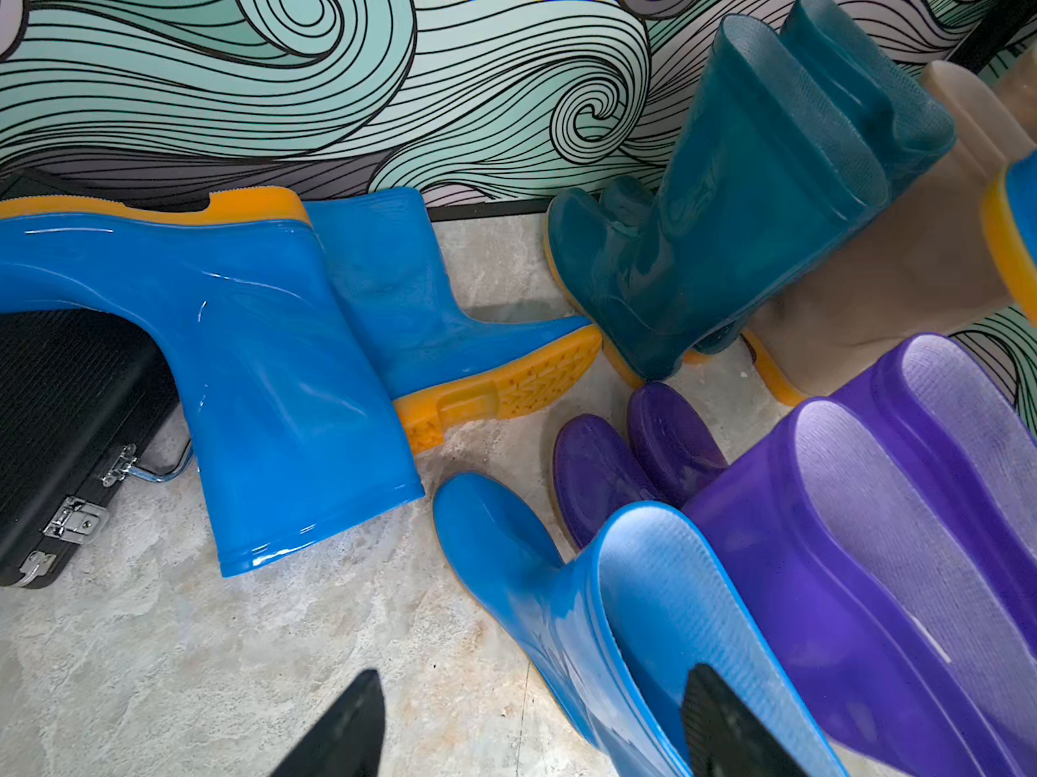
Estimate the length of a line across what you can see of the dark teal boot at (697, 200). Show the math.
Physical size ≈ 26.8 cm
Edges: (574, 302), (825, 95)
Apparent size = sqrt((825 - 574)^2 + (302 - 95)^2) = 325 px
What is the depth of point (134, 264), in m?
0.340
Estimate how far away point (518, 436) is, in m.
0.465
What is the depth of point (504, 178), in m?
0.577
